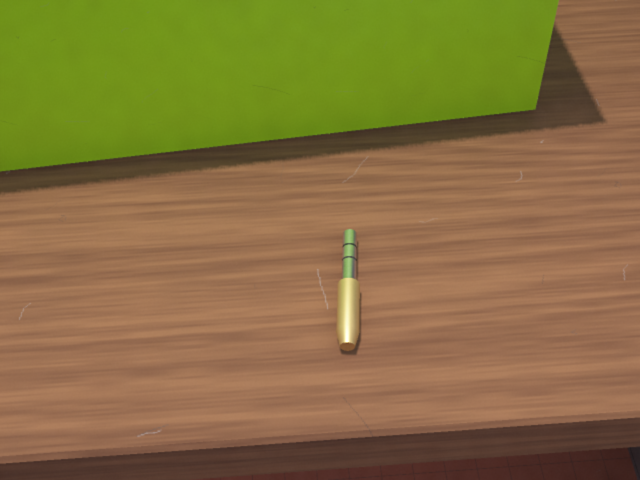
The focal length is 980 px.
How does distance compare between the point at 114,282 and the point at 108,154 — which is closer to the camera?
the point at 114,282

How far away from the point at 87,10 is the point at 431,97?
0.555 feet

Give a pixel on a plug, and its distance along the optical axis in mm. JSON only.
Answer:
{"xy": [348, 294], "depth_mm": 411}

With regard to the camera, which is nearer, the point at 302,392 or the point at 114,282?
the point at 302,392

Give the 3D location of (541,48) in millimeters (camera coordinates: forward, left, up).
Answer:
(467, -106, 91)

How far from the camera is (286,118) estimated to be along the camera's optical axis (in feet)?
1.556

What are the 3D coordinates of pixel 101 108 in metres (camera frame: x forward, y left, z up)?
(0.451, 0.101, 0.061)

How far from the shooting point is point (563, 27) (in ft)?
1.787

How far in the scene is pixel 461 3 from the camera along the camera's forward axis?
1.442ft

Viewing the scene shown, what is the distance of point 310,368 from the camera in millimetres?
398

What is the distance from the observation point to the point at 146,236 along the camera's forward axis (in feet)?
1.460

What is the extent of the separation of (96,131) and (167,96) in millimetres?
39

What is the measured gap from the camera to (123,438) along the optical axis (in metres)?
0.377

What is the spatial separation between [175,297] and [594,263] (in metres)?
0.185

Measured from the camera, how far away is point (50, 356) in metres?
0.402

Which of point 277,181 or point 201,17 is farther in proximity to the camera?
point 277,181

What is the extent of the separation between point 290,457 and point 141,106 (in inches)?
6.98

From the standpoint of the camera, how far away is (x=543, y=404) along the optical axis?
1.268 feet
